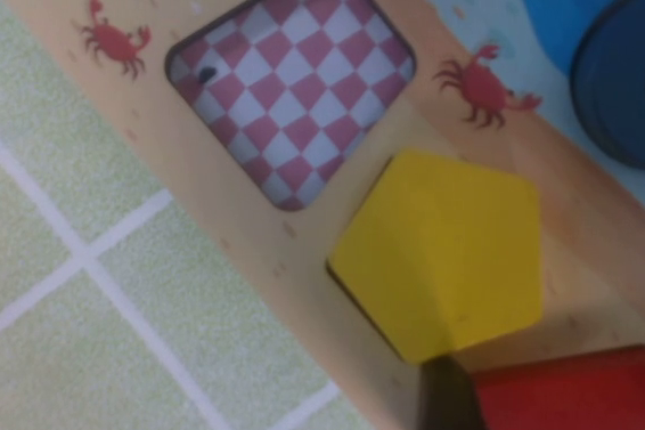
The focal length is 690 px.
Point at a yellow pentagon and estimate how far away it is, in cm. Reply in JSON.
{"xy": [446, 253], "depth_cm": 11.9}
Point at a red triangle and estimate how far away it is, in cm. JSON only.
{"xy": [577, 429], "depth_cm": 12.0}
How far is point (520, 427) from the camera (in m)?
0.12
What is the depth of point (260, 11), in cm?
11.9
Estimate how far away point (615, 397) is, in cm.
11.9
